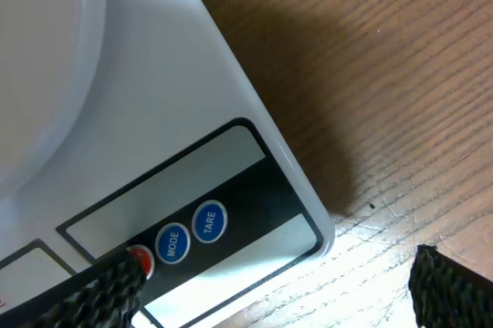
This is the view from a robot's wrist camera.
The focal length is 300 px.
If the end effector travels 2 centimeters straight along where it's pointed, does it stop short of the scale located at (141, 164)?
No
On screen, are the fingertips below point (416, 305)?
No
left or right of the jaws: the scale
Left
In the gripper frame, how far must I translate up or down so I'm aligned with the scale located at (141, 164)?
Up: 3.4 centimeters
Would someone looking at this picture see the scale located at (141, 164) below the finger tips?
No
